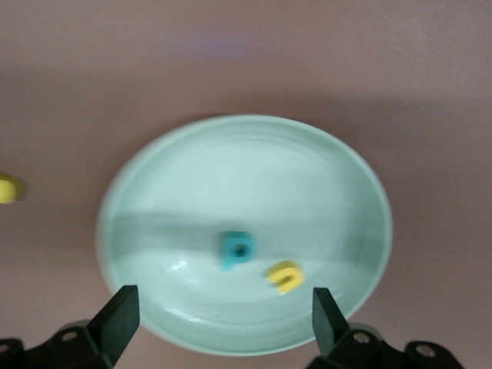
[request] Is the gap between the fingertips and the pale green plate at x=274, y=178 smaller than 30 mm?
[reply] Nope.
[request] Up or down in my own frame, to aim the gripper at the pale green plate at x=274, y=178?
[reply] Up.
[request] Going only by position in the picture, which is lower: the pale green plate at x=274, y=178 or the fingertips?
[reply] The fingertips.
